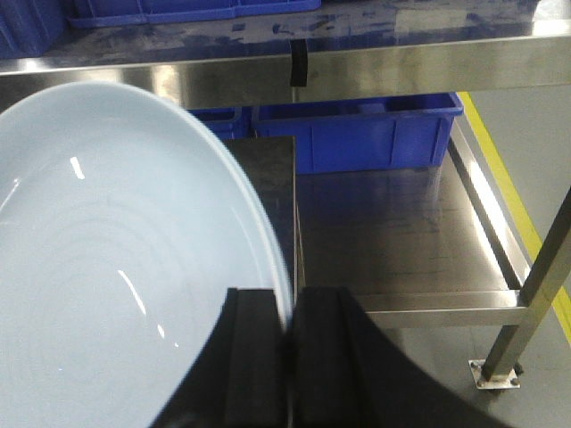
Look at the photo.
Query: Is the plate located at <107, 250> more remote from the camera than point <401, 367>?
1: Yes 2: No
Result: 1
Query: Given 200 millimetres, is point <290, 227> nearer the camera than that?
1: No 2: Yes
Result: 1
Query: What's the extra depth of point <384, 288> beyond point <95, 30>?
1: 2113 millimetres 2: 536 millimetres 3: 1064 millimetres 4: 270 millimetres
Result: 4
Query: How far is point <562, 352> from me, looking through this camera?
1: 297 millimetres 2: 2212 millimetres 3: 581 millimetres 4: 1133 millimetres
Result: 4
